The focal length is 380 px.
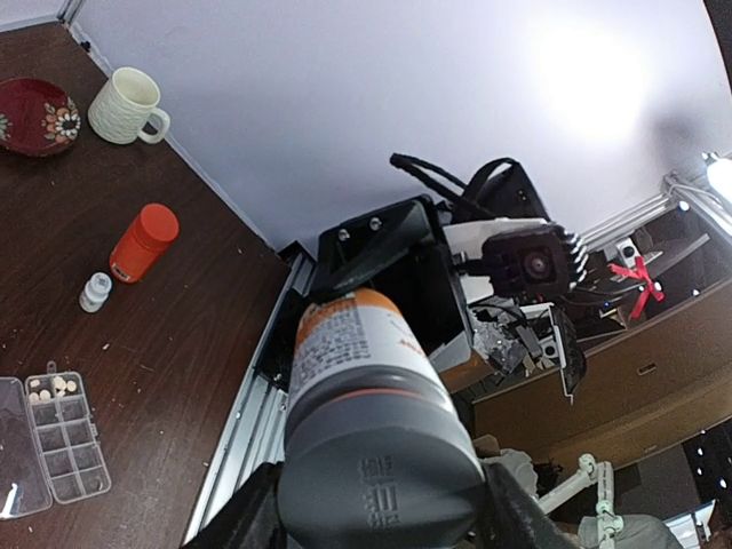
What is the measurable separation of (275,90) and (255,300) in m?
0.359

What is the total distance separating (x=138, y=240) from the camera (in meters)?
0.375

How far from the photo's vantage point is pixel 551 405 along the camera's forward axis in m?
2.614

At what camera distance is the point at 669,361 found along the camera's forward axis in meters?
2.139

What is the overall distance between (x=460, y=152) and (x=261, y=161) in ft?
1.184

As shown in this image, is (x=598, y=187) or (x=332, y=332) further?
(x=598, y=187)

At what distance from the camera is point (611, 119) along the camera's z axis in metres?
0.545

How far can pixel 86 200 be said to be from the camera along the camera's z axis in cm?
41.1

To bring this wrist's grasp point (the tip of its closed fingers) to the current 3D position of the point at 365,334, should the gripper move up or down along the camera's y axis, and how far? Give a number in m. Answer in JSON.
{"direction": "up", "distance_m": 0.038}

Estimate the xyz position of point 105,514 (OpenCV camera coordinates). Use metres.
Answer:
(-0.273, 0.231, 0.276)

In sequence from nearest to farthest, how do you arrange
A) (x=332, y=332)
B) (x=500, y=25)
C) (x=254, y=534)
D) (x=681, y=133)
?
(x=254, y=534)
(x=332, y=332)
(x=500, y=25)
(x=681, y=133)

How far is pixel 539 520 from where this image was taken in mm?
63

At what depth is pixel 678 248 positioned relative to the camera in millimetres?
508

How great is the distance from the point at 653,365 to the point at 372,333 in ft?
9.635

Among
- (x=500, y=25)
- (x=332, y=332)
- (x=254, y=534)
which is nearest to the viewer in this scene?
(x=254, y=534)

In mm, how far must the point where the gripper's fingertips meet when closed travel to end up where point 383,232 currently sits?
126

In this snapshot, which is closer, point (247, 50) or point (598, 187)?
point (247, 50)

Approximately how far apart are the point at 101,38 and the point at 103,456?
2.452 ft

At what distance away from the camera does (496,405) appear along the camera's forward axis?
2964 millimetres

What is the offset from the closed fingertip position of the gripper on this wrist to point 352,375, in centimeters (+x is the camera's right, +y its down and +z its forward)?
(-0.7, -3.0, 0.5)

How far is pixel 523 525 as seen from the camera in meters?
0.063

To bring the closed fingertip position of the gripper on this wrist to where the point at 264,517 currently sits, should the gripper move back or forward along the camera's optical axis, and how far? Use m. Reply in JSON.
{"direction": "back", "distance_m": 0.018}

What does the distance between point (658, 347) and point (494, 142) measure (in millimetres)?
2578

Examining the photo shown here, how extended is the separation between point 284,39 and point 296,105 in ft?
0.392

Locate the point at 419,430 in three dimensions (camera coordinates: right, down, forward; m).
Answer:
(0.009, 0.030, 0.077)

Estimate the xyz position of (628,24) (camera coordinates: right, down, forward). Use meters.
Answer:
(0.416, -0.430, 0.439)

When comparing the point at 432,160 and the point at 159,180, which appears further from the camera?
the point at 432,160
